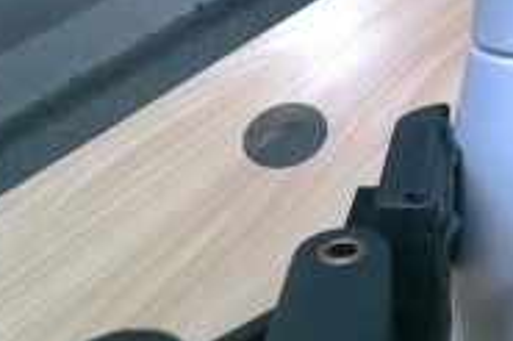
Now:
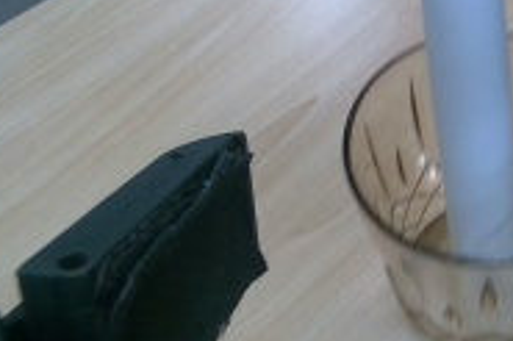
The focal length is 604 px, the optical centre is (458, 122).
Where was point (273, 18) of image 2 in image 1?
[275, 211]
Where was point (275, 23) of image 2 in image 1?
[277, 219]
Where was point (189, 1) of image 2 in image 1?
[187, 185]
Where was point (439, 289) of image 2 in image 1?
out of view
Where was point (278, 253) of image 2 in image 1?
out of view
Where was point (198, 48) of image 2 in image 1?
[192, 247]
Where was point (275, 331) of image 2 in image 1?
out of view
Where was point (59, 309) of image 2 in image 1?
on the gripper
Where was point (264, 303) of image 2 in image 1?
out of view
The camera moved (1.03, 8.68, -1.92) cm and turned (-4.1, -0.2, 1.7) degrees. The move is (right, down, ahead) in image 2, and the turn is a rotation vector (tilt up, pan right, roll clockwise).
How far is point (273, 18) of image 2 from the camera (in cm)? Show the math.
Match in image 1: (275, 211)
Lens distortion: small
With the camera's turn undone = (275, 211) rotated by (4.1, 0.2, -1.7) degrees = (281, 172)
Disparity in y = 172 - 18 = 154 px
Pixels from centre = 172 - 122 = 50 px
Depth = (focal length · move down - pixels from centre · move ahead) / disparity = (604 · 8.68 - 50 · (-1.92)) / 154 = (5242.72 - (-96)) / 154 = 5338.72 / 154 = 34.7 cm
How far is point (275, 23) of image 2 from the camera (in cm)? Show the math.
Match in image 1: (277, 219)
Lens distortion: small
With the camera's turn undone = (277, 219) rotated by (4.1, 0.2, -1.7) degrees = (283, 180)
Disparity in y = 180 - 23 = 157 px
Pixels from centre = 180 - 122 = 58 px
Depth = (focal length · move down - pixels from centre · move ahead) / disparity = (604 · 8.68 - 58 · (-1.92)) / 157 = (5242.72 - (-111.36)) / 157 = 5354.08 / 157 = 34.1 cm
